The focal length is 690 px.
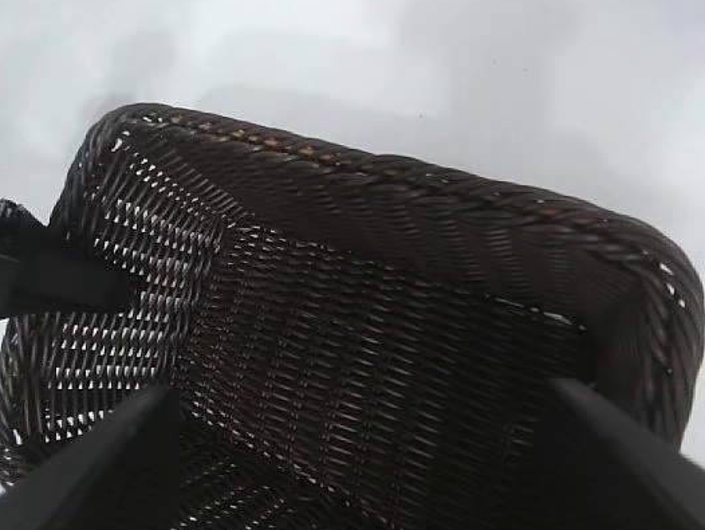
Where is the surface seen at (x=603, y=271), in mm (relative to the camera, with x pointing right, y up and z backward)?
(83, -2, -228)

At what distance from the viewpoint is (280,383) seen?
36.7 centimetres

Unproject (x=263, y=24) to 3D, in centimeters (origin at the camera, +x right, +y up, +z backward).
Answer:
(-5.8, 15.6, -44.4)

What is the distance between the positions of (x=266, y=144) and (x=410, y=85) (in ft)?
0.425

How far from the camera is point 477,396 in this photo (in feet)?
1.063

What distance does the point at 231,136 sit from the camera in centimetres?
30.0

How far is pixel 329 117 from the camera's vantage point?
0.404 meters

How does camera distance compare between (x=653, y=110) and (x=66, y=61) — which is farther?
(x=66, y=61)

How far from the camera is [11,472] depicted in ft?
1.044

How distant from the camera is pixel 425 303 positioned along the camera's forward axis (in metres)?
0.345

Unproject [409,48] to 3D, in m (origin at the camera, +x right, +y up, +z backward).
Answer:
(0.033, 0.124, -0.392)

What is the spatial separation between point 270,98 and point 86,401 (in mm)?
207

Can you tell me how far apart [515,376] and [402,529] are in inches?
3.49

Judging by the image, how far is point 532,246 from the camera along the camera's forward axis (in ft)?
0.803

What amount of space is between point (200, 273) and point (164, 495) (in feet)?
0.968

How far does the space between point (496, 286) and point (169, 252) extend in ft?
0.596

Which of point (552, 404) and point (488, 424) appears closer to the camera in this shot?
point (552, 404)

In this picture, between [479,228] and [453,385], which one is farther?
[453,385]

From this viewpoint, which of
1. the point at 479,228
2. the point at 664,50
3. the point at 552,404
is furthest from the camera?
the point at 664,50

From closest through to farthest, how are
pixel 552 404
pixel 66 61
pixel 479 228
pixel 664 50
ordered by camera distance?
pixel 552 404, pixel 479 228, pixel 664 50, pixel 66 61

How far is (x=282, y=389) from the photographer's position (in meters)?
0.366

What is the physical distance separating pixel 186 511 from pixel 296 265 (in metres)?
0.140

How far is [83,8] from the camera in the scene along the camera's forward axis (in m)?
0.524
